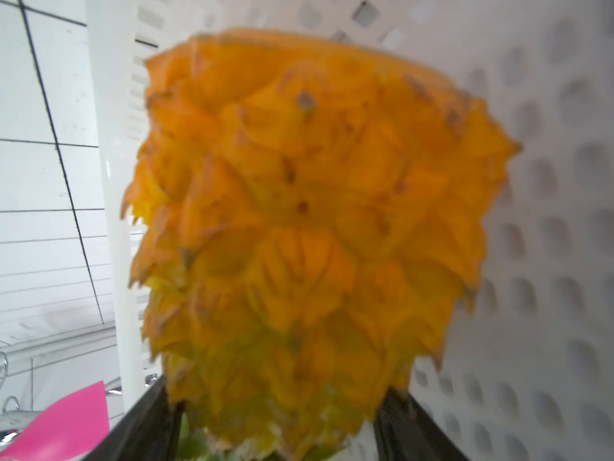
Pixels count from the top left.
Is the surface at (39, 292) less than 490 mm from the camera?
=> Yes.
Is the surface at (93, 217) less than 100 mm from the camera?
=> No.
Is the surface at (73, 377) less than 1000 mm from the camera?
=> Yes.
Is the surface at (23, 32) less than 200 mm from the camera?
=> Yes.
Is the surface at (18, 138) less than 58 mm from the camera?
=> No.
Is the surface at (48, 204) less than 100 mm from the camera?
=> No.
